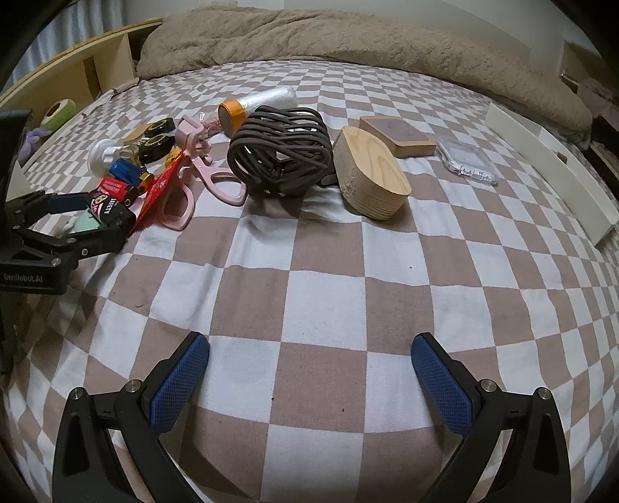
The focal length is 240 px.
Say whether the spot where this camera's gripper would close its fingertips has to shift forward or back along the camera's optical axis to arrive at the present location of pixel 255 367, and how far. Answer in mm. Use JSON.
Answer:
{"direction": "back", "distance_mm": 34}

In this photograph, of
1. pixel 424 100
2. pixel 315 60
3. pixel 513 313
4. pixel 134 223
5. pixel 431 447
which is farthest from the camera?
pixel 315 60

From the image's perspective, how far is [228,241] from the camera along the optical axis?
13.5 centimetres

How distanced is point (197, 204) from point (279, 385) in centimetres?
13.3

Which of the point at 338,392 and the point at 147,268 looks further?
the point at 147,268

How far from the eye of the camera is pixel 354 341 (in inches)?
4.03

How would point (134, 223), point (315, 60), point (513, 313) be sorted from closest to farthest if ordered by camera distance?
1. point (513, 313)
2. point (134, 223)
3. point (315, 60)

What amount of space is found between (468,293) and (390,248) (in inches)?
2.14

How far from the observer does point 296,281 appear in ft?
0.40

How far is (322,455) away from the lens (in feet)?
0.24

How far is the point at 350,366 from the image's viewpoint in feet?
0.32

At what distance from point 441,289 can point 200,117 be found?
35.5 cm

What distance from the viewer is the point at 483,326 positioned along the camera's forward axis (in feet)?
0.34

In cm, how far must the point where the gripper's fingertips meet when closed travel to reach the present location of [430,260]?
8.0

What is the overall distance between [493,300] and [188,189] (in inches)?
8.73

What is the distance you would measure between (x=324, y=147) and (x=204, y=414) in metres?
0.14

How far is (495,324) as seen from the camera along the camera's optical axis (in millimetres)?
105

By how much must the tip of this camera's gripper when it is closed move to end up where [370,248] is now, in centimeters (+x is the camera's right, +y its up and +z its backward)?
(3.3, 4.7, -0.4)

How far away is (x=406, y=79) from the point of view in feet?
1.42

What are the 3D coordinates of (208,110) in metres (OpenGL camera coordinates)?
(-0.157, 0.238, -0.284)

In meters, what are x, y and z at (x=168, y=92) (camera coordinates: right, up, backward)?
(-0.356, 0.433, -0.393)

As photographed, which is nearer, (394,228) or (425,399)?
(425,399)

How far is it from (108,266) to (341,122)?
27.2cm

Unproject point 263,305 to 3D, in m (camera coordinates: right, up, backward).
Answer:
(-0.023, -0.019, -0.112)

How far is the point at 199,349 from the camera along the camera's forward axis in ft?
0.30

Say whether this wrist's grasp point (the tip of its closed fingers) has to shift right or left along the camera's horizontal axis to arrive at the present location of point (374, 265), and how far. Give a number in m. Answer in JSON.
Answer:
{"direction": "right", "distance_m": 0.033}

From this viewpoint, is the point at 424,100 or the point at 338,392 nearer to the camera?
the point at 338,392
